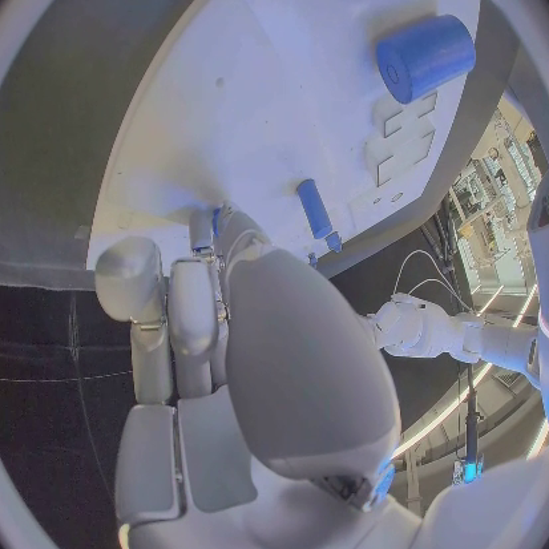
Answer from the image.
[request] Estimate the distance between the camera and the board at pixel (250, 112). Use millimeters. Answer in a sentence.
[reply] The camera is separated from the board at pixel (250, 112) by 87 mm.
[request] Let me know whether the blue peg at pixel (314, 209) is farther from the camera than 57 mm. Reply YES or NO.
[reply] YES
[request] I'd like the distance from the camera to pixel (253, 125). Use millimeters. Tell me briefly.
[reply] The distance between the lens and pixel (253, 125) is 95 mm.
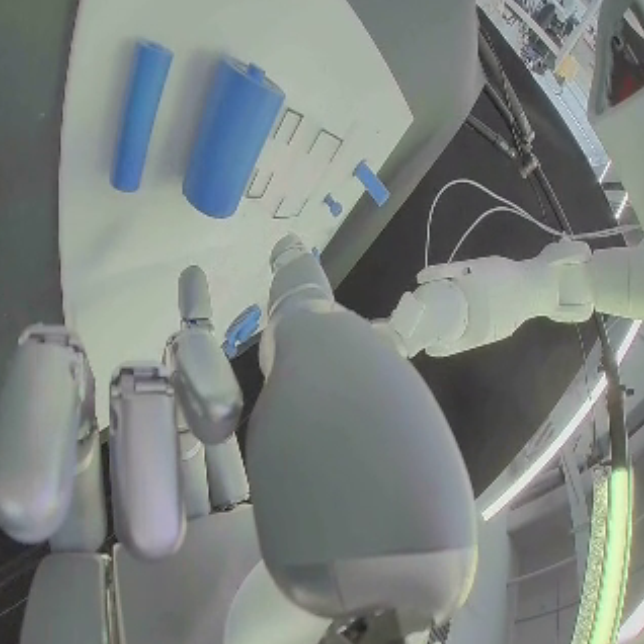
[request] Estimate the distance between the camera and pixel (114, 120). Use millimeters. Tell me briefly.
[reply] The camera is separated from pixel (114, 120) by 79 mm.
[request] Let me know whether pixel (472, 298) is farther from the camera than 160 mm. Reply YES or NO.
[reply] YES
[request] I'd like the distance from the camera to pixel (444, 231). Use millimeters. Tell me briefly.
[reply] The distance between the lens and pixel (444, 231) is 716 mm.
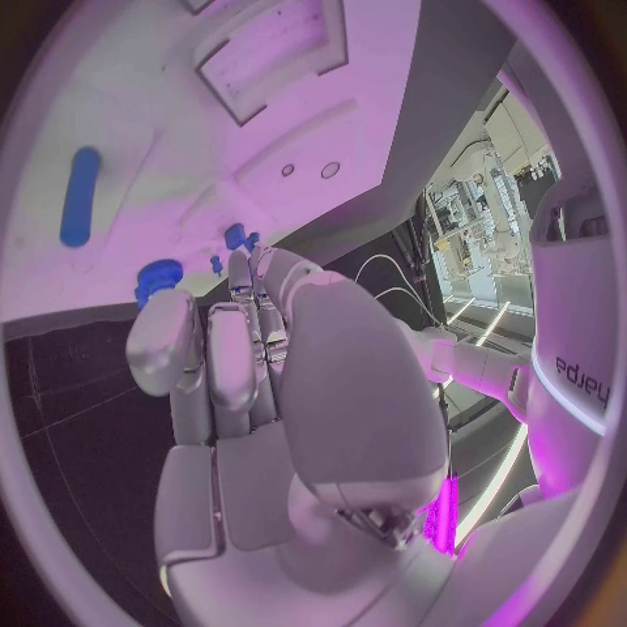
[request] Estimate the distance between the camera and pixel (349, 216). Use millimeters. Tell me briefly.
[reply] The camera is separated from pixel (349, 216) by 324 mm.
[request] Let me know whether the blue gear at pixel (160, 278) is farther from the camera than 340 mm. Reply YES or NO.
[reply] NO
[request] I'd like the distance from the camera to the small blue peg at pixel (235, 235). Use millimeters. Answer in a sentence.
[reply] The distance between the lens and the small blue peg at pixel (235, 235) is 182 mm.
